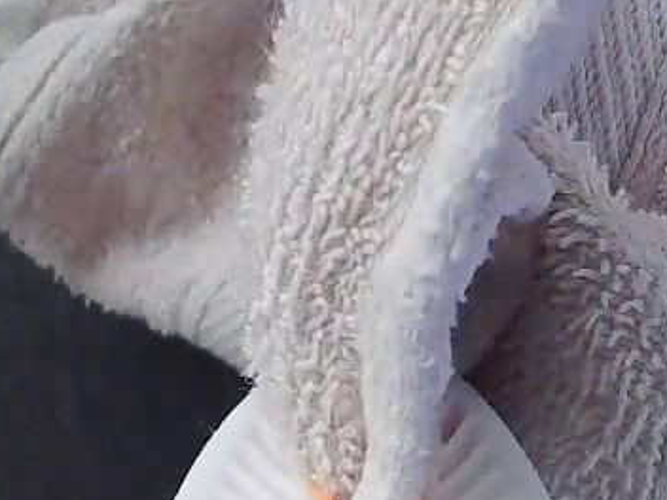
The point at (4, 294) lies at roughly 9.3 inches from the camera.
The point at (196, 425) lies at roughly 8.1 inches from the camera.
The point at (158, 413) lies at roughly 8.3 inches from the camera.
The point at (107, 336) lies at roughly 8.7 inches from the camera.
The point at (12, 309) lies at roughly 9.2 inches from the camera.
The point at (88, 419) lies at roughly 8.6 inches from the camera.
